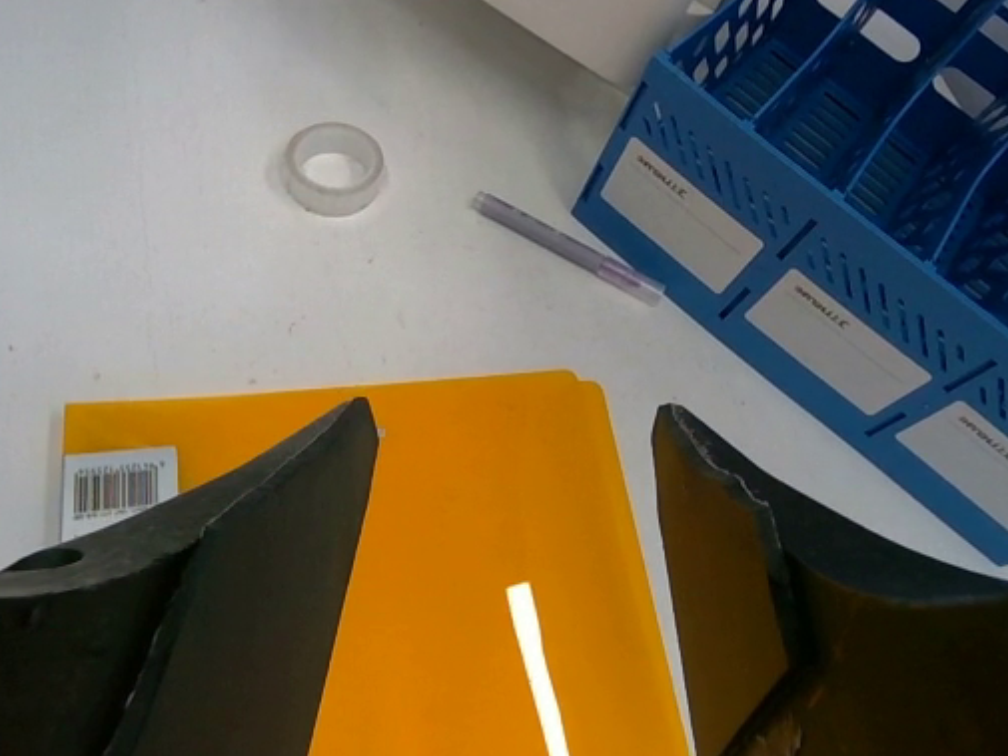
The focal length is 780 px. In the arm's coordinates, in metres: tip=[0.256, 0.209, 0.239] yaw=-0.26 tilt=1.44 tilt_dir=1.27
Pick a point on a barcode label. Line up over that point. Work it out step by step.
Barcode label: at (112, 485)
Going straight down, the gripper lands at: (373, 633)
Error right in the image ≈ -0.112 m
Error up in the image ≈ 0.049 m
Image right, in the arm's axes = (cos(yaw), sin(yaw)) = (cos(-0.26), sin(-0.26)) = (0.966, -0.257)
Image up, in the arm's axes = (-sin(yaw), cos(yaw)) = (0.257, 0.966)
Move = error right * image right + error up * image up = -0.112 * (0.966, -0.257) + 0.049 * (0.257, 0.966) = (-0.096, 0.076) m
New position = tip + move = (0.256, 0.209) + (-0.096, 0.076) = (0.160, 0.285) m
Length of the move = sqrt((-0.096)^2 + 0.076^2) = 0.122 m
Already lined up (within 0.02 m)? 0.122 >= 0.02, so no
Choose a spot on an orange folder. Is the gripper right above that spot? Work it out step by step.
Orange folder: at (498, 485)
Going straight down, the gripper lands at: (373, 633)
Error right in the image ≈ 0.051 m
Error up in the image ≈ 0.070 m
Image right, in the arm's axes = (cos(yaw), sin(yaw)) = (cos(-0.26), sin(-0.26)) = (0.966, -0.257)
Image up, in the arm's axes = (-sin(yaw), cos(yaw)) = (0.257, 0.966)
Move = error right * image right + error up * image up = 0.051 * (0.966, -0.257) + 0.070 * (0.257, 0.966) = (0.067, 0.055) m
New position = tip + move = (0.256, 0.209) + (0.067, 0.055) = (0.323, 0.264) m
Length of the move = sqrt(0.067^2 + 0.055^2) = 0.087 m
Lined up (within 0.02 m)? 0.087 >= 0.02, so no
